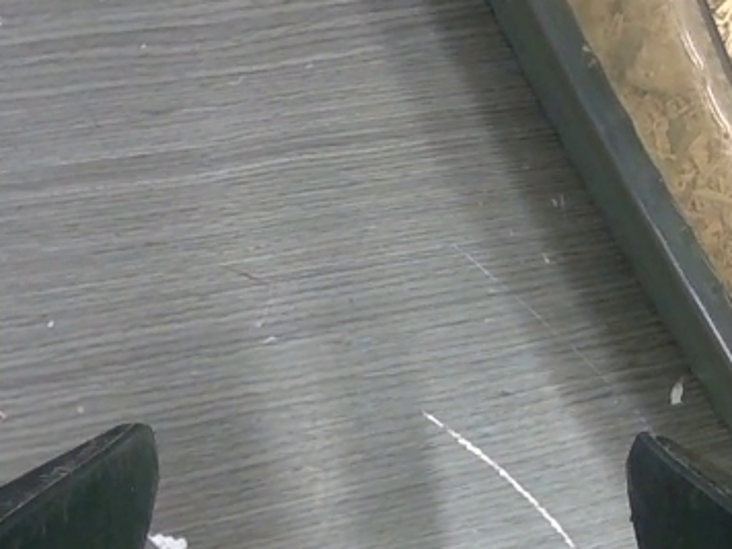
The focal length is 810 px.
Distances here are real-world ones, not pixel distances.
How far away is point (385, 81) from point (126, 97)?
9.2cm

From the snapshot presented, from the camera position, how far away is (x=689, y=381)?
0.293m

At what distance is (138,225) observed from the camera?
11.03 inches

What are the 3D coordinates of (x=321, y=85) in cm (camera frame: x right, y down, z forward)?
(-1.6, -6.8, 30.0)

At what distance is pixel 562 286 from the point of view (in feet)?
0.968

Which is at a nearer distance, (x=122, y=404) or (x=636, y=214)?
(x=636, y=214)

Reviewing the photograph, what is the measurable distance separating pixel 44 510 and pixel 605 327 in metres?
0.233

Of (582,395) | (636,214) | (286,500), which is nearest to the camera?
(636,214)

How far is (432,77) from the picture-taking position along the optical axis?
1.007ft

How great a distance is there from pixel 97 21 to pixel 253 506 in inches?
6.98

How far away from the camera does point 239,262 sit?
28.2 cm

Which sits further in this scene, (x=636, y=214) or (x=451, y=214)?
(x=451, y=214)

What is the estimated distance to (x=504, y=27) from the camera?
0.298 meters

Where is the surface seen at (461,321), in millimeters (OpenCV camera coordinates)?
(34, 17, 287)

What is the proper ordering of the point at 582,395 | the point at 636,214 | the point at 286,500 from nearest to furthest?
the point at 636,214 → the point at 286,500 → the point at 582,395

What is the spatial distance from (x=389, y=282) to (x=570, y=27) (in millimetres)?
102

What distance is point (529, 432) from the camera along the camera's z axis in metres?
0.282

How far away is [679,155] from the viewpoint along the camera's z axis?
229mm

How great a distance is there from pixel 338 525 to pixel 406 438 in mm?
37

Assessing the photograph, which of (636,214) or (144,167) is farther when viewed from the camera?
(144,167)

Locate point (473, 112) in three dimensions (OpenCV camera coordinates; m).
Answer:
(0.041, -0.060, 0.306)

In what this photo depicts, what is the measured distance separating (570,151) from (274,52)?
0.112 meters

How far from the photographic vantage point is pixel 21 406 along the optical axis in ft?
0.859
